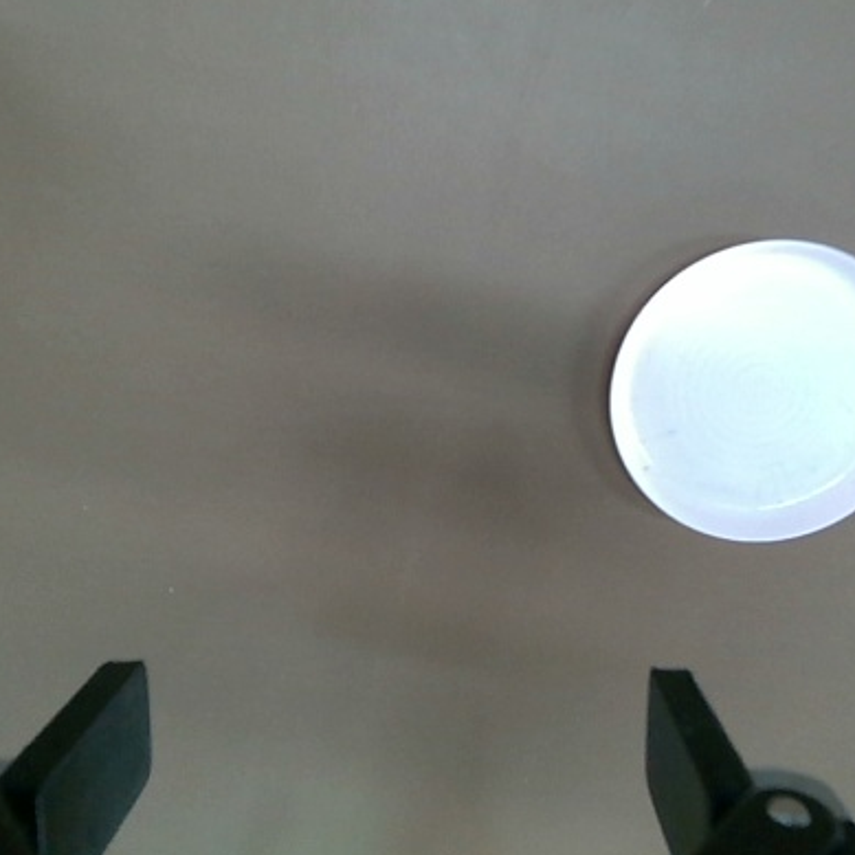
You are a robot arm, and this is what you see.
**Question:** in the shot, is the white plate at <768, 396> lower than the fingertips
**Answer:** No.

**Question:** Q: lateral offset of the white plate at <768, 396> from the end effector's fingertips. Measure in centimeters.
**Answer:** Just about 20 centimeters right.

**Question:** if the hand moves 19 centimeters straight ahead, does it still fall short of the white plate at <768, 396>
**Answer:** yes

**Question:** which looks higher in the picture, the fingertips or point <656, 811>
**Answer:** The fingertips are higher in the picture.

